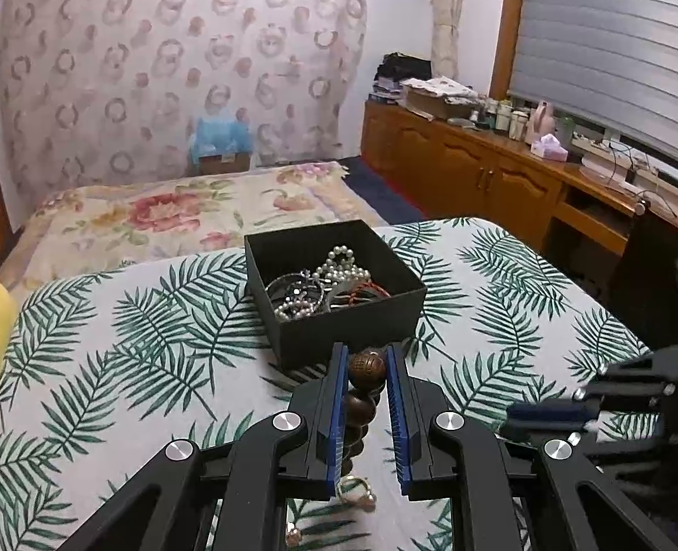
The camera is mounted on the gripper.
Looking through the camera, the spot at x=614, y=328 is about 33 centimeters away.
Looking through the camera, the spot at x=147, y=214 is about 106 centimeters away.
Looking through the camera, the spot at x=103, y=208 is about 105 centimeters away.
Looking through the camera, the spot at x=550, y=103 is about 146 centimeters away.
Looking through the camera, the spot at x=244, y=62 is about 174 centimeters away.
